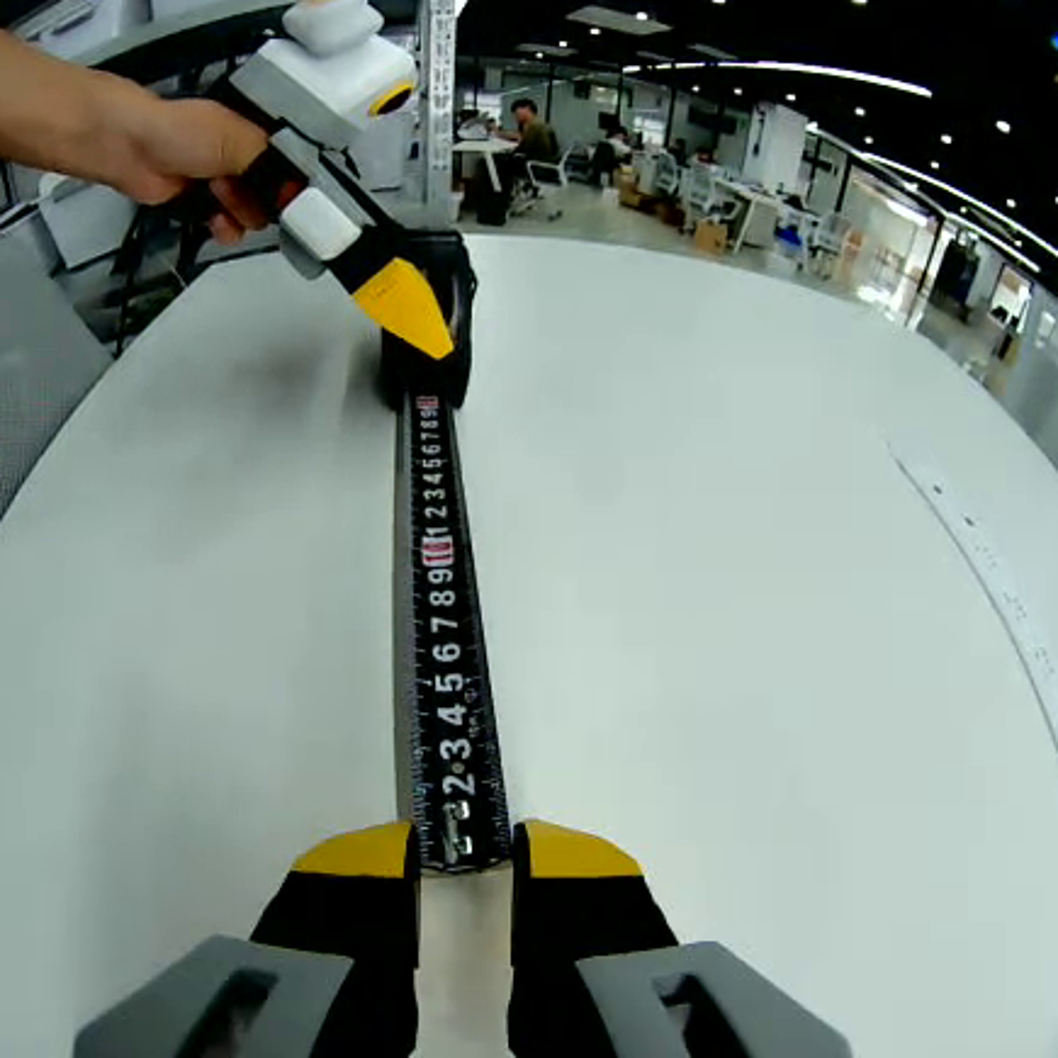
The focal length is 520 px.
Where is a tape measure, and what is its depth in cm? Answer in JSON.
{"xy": [443, 665], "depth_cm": 13.9}
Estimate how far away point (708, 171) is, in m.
3.165
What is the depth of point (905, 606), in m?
0.177
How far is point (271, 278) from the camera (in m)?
0.426
